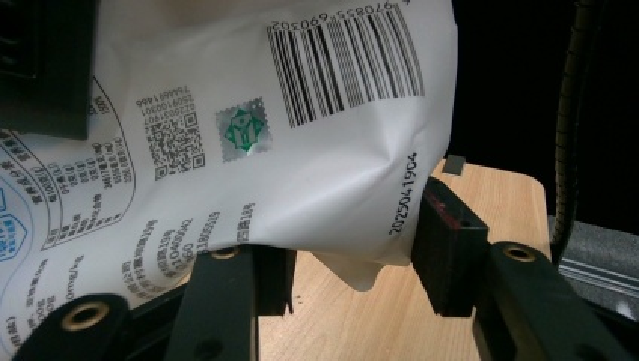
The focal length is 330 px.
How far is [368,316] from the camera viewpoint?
22.4cm

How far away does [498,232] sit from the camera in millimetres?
291

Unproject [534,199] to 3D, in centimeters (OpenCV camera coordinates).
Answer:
(21.7, 1.9, 32.9)

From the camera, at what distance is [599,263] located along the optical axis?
1017 mm

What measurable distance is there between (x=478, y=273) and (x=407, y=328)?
164 mm

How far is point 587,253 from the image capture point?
1056 millimetres

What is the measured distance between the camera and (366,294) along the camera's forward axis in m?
0.240

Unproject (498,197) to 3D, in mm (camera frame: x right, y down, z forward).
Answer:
(183, 17, 334)

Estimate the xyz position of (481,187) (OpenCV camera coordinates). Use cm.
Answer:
(17.4, 0.7, 35.1)

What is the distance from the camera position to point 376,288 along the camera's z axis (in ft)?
0.801

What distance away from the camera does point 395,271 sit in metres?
0.257

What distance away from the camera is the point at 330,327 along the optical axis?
0.218m

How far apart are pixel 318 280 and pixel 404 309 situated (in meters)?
0.066

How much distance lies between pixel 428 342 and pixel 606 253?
121.6cm

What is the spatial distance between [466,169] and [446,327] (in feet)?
0.716

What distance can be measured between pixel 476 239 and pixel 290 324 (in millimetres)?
181

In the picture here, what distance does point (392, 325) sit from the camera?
0.218m
